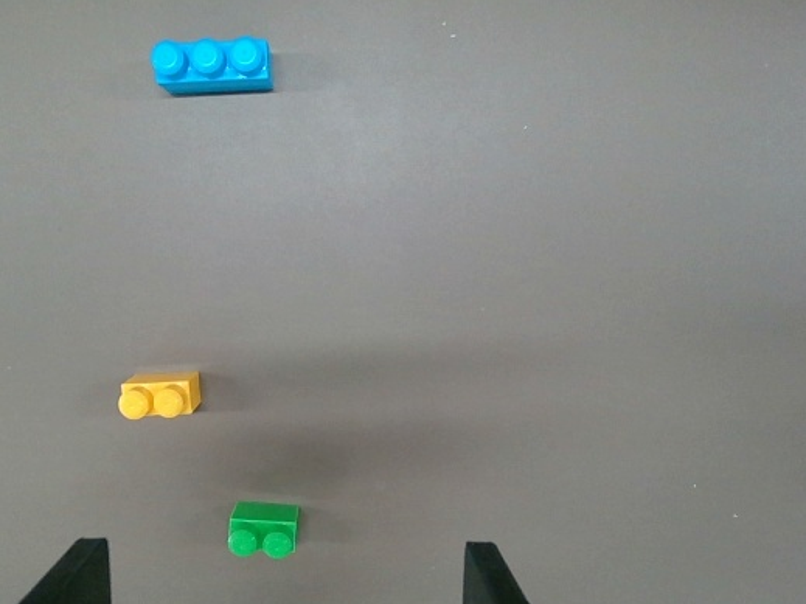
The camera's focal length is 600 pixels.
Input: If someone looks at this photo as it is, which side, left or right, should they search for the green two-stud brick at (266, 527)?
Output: left
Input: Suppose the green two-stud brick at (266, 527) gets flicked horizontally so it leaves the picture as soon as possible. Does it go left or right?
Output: left
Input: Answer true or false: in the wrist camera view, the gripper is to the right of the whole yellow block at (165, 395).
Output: true
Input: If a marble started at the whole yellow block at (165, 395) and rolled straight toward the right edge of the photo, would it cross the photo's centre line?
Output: yes
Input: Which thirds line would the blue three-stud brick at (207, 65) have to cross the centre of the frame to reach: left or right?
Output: right
